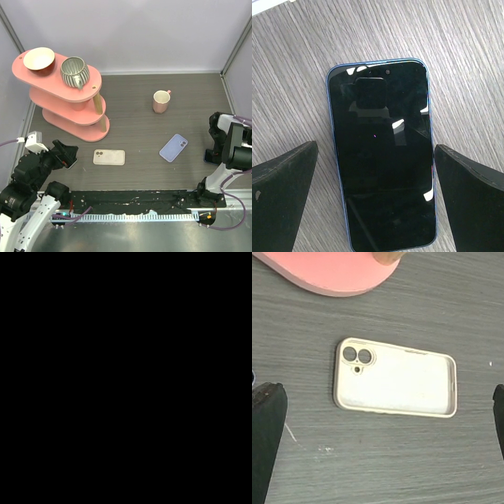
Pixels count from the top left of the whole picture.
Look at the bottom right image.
> Say the depth of the surface at column 329, row 324. Answer in a sentence.
The depth is 38.9 cm.
> Relative to the camera, is the surface at column 268, row 449 farther off than the surface at column 416, row 409?
no
> Where along the depth axis is the surface at column 468, row 346, counting from the camera? Tell me briefly.
47.4 cm, roughly.
> If I'm looking through this camera, how far away is the surface at column 272, row 450? Tell me briefly.
Somewhere near 13.9 cm.
> how far between the surface at column 395, row 309 and the surface at column 434, row 322
Tell me briefly.
roughly 5.6 cm
> Report the depth value at the surface at column 434, row 322. Tell me briefly.
Looks like 45.4 cm.
> How much distance separates the camera from the surface at column 395, row 309? Tell me briefly.
43.1 cm from the camera.
